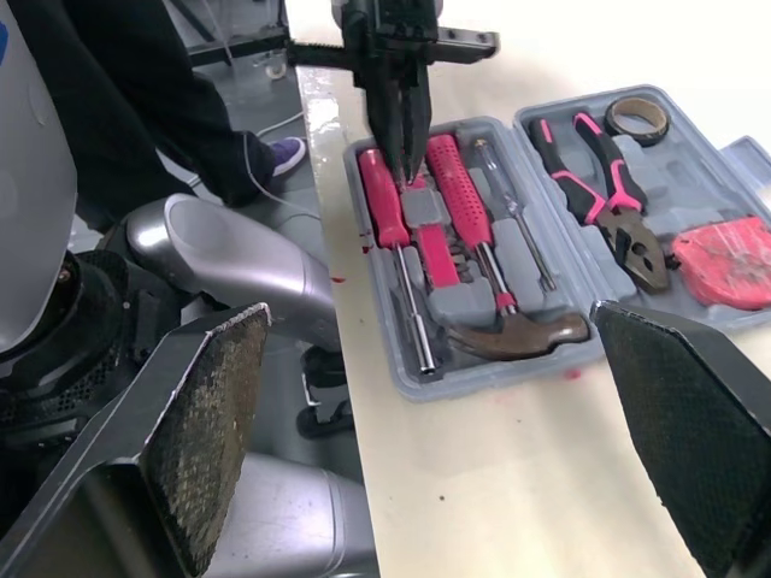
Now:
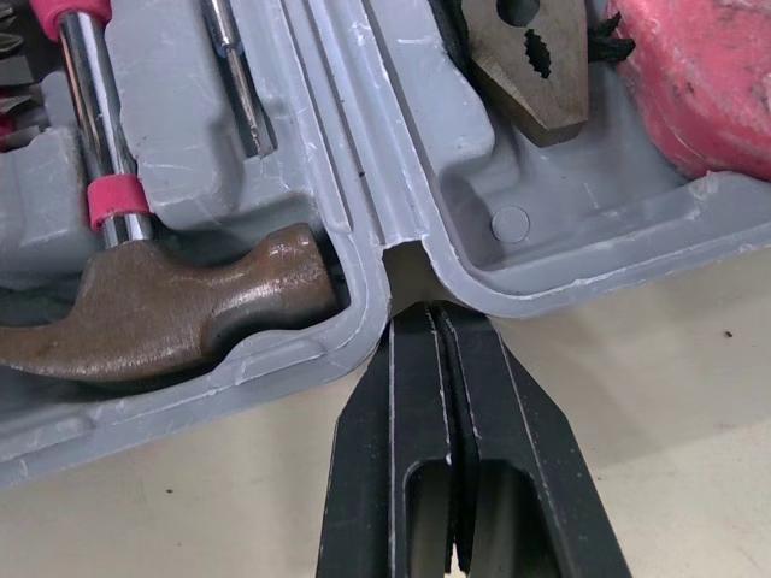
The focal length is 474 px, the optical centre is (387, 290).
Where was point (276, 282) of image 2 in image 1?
[570, 328]
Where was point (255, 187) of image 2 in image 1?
[551, 301]
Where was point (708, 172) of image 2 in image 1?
[714, 304]
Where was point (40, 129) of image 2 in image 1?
[470, 277]
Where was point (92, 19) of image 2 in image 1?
[487, 245]
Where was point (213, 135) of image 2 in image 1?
[539, 283]
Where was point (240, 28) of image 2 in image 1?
[541, 251]
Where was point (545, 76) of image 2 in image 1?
[651, 271]
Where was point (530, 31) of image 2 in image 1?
[644, 257]
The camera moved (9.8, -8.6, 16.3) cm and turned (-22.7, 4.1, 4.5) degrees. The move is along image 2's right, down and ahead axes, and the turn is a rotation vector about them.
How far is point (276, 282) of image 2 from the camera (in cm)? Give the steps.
Match in image 1: (570, 328)
Lens distortion: small
Corrected for the turn = (570, 328) rotated by (22.7, -4.1, -4.5) degrees = (535, 122)
Parallax in x = 535 - 276 = 259 px
Pixels from centre = 535 - 387 = 148 px
Depth = (focal length * move right - pixels from centre * move ahead) / parallax = (474 * 9.8 - 148 * 16.3) / 259 = (4645.2 - 2412.4) / 259 = 2232.8 / 259 = 8.6 cm
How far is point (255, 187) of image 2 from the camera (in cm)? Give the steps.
Match in image 1: (551, 301)
Lens distortion: small
Corrected for the turn = (551, 301) rotated by (22.7, -4.1, -4.5) degrees = (517, 94)
Parallax in x = 517 - 255 = 262 px
Pixels from centre = 517 - 387 = 130 px
Depth = (focal length * move right - pixels from centre * move ahead) / parallax = (474 * 9.8 - 130 * 16.3) / 262 = (4645.2 - 2119) / 262 = 2526.2 / 262 = 9.6 cm
